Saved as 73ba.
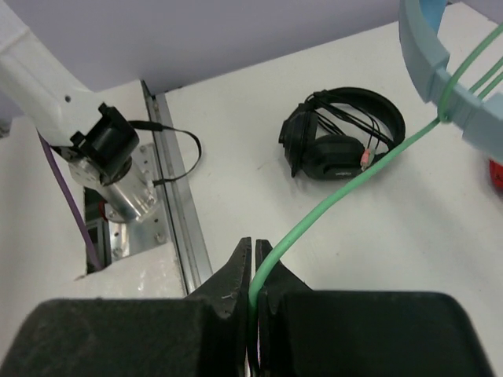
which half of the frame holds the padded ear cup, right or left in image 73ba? right
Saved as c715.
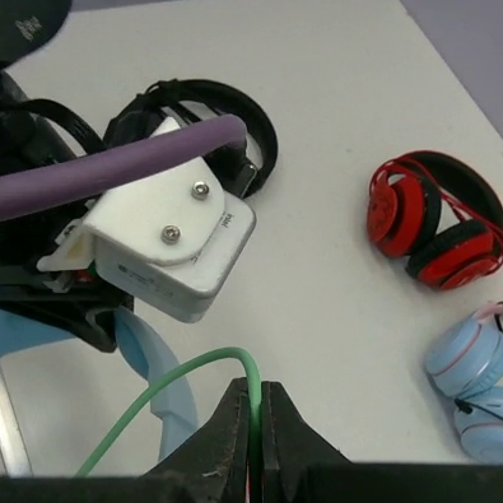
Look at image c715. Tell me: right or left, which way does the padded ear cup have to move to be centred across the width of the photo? left
